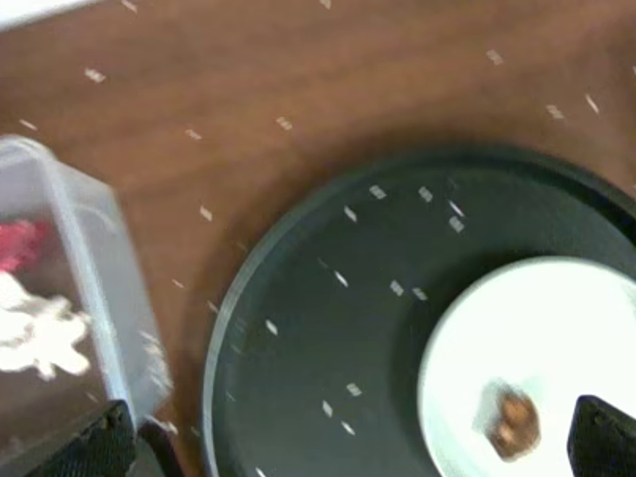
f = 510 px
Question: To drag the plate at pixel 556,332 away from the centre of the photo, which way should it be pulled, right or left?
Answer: Right.

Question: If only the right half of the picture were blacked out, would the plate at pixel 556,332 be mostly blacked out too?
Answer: Yes.

